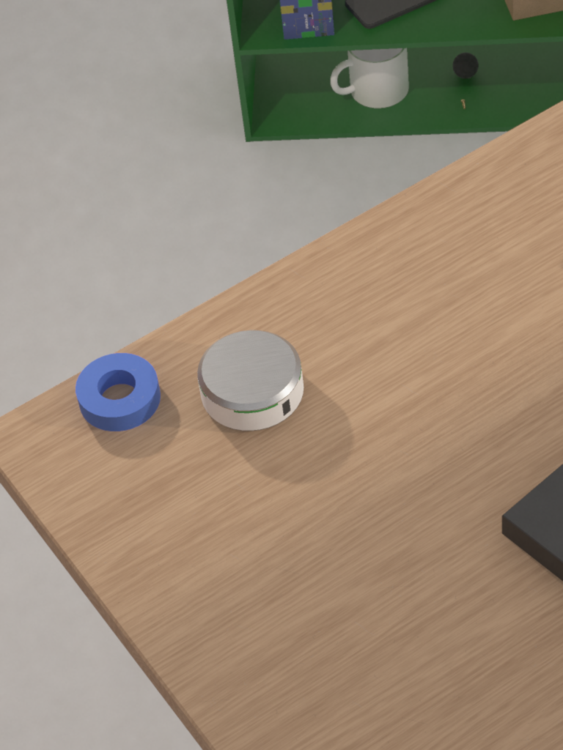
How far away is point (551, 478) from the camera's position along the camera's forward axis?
158.6cm

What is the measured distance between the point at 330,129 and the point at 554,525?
1.63 metres

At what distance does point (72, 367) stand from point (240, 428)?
1.22 meters

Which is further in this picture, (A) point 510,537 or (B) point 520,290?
(B) point 520,290

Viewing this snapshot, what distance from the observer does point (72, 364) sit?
2.87 m

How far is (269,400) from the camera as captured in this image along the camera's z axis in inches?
64.88

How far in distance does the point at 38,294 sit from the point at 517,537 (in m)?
1.50

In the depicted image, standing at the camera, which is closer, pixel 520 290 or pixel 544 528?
pixel 544 528

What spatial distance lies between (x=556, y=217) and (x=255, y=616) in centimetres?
47.5

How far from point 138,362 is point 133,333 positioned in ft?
3.91

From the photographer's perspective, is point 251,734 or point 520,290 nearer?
point 251,734

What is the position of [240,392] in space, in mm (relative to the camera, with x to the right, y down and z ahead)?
(-33, 14, 1654)

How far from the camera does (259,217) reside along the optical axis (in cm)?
301.3

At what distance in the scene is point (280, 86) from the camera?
3.17 m

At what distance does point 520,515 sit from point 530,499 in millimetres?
17

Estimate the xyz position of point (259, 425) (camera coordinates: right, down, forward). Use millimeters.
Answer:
(-18, 41, 1663)

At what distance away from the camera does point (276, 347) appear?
5.515 ft

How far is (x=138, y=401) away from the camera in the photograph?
167.8cm

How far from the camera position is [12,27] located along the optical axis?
3330 mm

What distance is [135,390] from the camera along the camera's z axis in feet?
5.53

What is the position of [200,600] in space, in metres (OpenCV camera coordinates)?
(-0.062, 0.173, 1.573)
